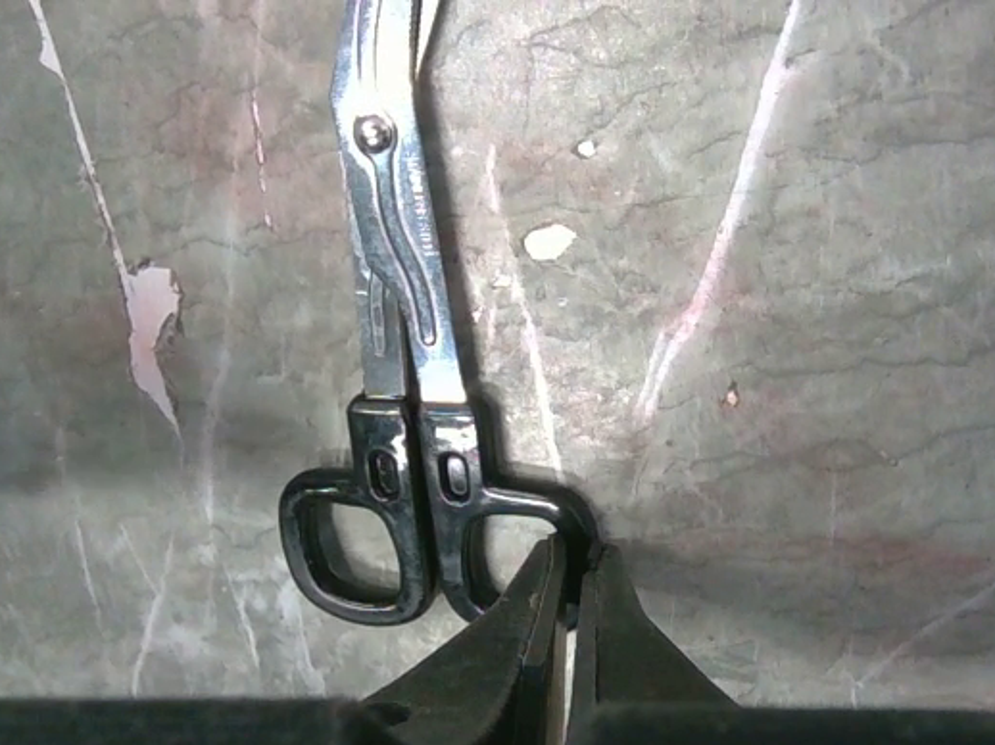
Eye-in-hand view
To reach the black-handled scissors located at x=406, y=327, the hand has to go left.
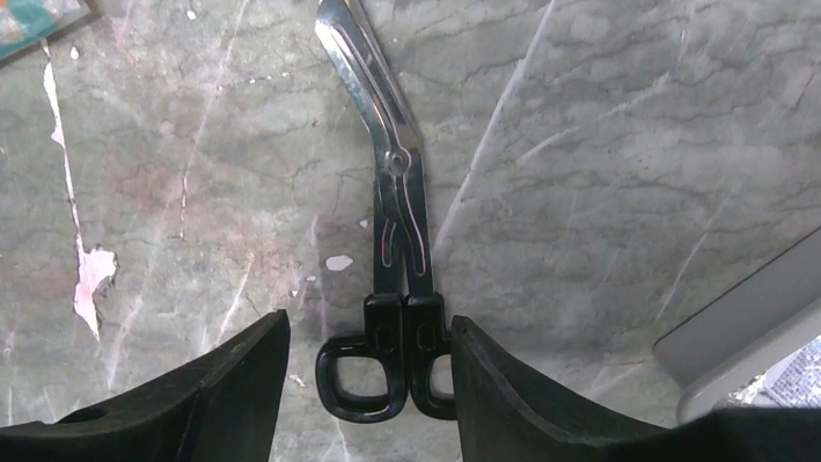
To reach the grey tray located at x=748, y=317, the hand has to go right.
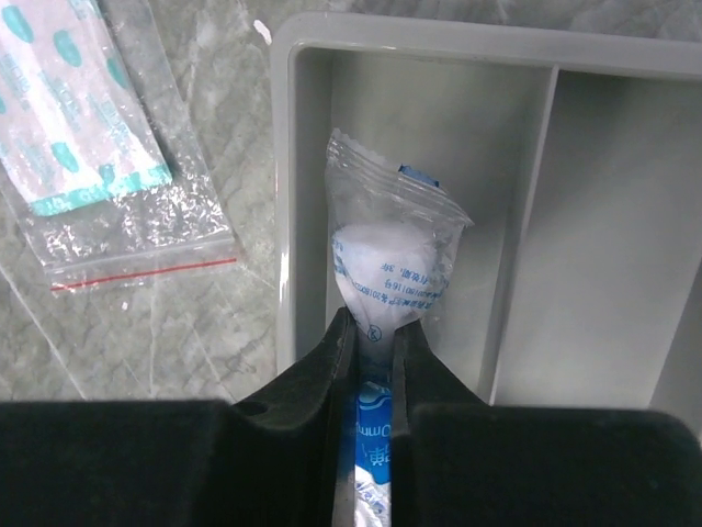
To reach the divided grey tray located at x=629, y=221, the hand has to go right.
